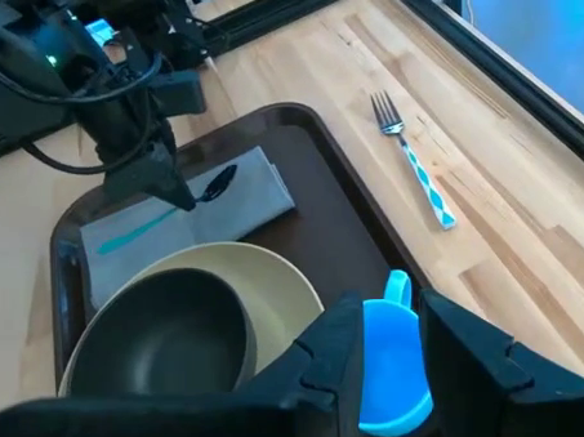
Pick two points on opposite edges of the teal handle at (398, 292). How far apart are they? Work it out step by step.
Real span ≈ 2.4 cm
Edge pixels: (395, 303), (405, 274)
Apparent span = √((405 − 395)² + (303 − 274)²) = 31 px
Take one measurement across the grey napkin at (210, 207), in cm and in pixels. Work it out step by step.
Real span ≈ 24.1 cm
Edge pixels: (89, 268), (277, 174)
Apparent span = √((277 − 89)² + (268 − 174)²) = 210 px
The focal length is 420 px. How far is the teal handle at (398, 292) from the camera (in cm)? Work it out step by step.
Distance from the camera = focal length × real span ÷ apparent span = 420 × 2.4 ÷ 31 = 32.5 cm
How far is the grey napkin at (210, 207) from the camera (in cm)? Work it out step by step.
Distance from the camera = focal length × real span ÷ apparent span = 420 × 24.1 ÷ 210 = 48.2 cm
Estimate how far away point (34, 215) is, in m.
0.558
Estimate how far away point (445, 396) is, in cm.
8.5
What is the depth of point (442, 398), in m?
0.086
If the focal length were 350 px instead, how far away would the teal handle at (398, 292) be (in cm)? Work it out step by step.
Distance from the camera = focal length × real span ÷ apparent span = 350 × 2.4 ÷ 31 = 27.1 cm
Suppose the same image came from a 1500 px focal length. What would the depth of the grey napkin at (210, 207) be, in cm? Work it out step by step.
Distance from the camera = focal length × real span ÷ apparent span = 1500 × 24.1 ÷ 210 = 172.1 cm
